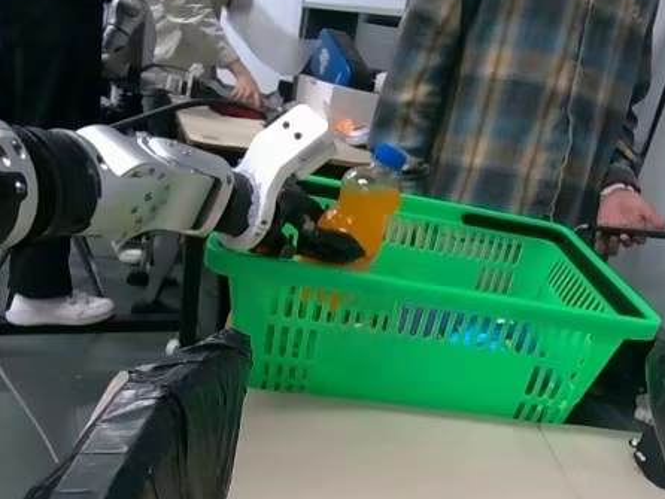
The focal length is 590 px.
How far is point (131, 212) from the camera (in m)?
0.353
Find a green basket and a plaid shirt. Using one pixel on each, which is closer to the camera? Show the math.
Green basket: pixel (518, 350), depth: about 55.6 cm
Plaid shirt: pixel (515, 109), depth: about 88.7 cm
Comparison: 55.6 < 88.7
Answer: green basket
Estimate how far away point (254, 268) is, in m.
0.468
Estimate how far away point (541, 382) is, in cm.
57.5
